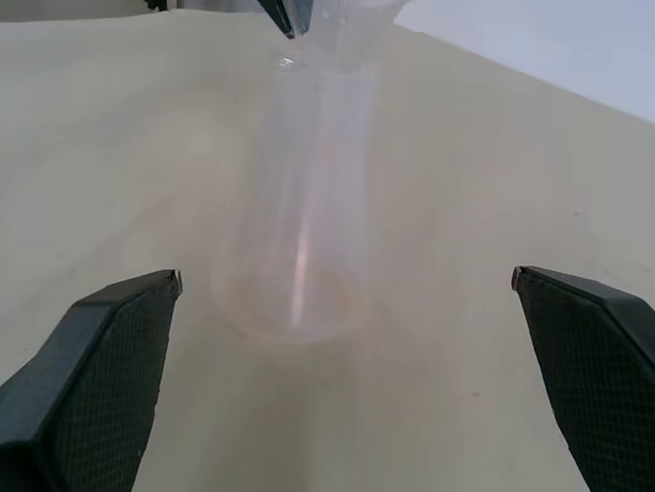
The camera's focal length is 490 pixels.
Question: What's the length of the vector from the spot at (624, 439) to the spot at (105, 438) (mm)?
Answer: 72 millimetres

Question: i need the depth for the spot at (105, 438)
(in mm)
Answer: 67 millimetres

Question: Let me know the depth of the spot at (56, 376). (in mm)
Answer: 60 millimetres

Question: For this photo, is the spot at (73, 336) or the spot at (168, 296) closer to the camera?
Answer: The spot at (73, 336)

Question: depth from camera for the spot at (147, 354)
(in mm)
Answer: 83 millimetres

